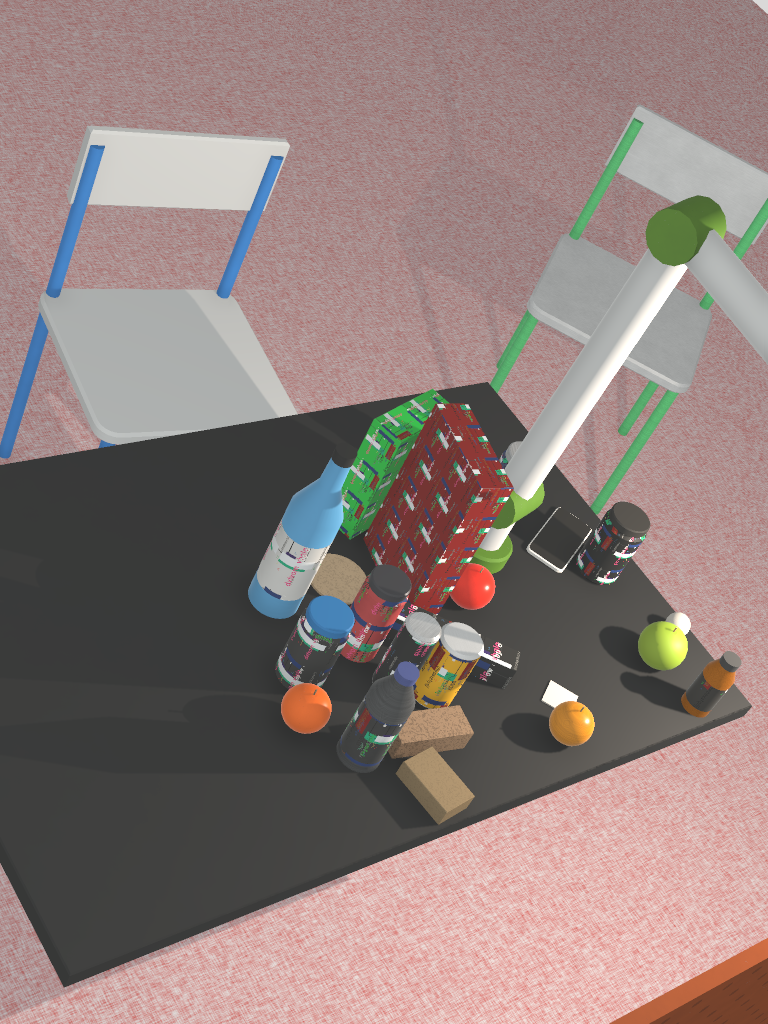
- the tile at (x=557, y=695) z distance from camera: 7.8 feet
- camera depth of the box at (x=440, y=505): 7.4 feet
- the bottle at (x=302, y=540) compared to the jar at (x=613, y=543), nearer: the bottle
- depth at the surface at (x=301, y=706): 6.9 feet
